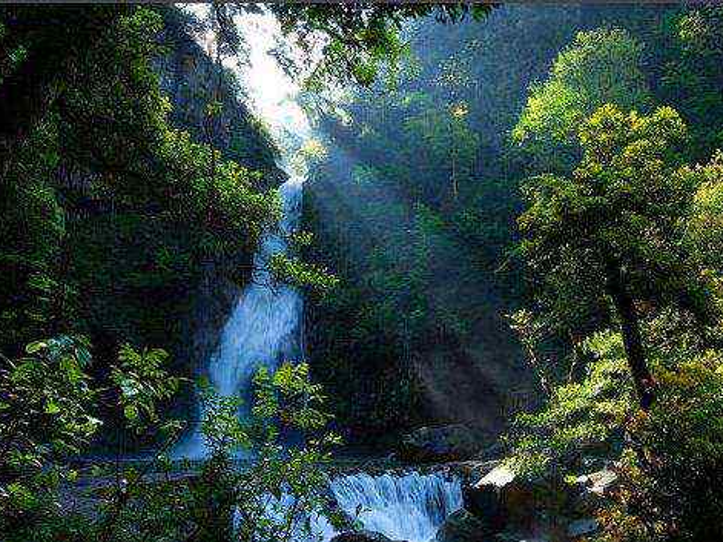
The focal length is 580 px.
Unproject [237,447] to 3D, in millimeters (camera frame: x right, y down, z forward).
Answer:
(-1034, 1472, 4851)

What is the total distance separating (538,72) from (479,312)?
19.3 m

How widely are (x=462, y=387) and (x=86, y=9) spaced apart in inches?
958

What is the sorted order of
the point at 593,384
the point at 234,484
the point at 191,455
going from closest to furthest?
the point at 234,484, the point at 593,384, the point at 191,455

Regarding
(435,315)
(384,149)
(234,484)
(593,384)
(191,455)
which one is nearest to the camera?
(234,484)

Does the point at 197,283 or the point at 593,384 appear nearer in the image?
the point at 593,384

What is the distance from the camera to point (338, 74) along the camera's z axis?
527cm

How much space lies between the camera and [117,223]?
25.3 meters

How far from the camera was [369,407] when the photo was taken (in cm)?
2666

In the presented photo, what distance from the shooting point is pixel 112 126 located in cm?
633

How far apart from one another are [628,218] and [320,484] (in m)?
7.69

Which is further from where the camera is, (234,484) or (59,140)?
(59,140)

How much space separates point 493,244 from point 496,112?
1121cm

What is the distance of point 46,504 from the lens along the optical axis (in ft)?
11.4

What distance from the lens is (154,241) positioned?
28798 millimetres

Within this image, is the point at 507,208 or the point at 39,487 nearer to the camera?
the point at 39,487

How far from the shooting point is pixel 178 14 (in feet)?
26.5

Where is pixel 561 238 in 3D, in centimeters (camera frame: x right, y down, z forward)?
(375, -61, 1073)

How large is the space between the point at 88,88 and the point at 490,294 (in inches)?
1085

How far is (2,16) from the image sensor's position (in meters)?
4.76

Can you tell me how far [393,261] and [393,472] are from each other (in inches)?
598

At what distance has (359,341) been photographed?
28328mm

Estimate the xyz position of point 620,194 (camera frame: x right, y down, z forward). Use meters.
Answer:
(4.68, -1.38, 10.28)
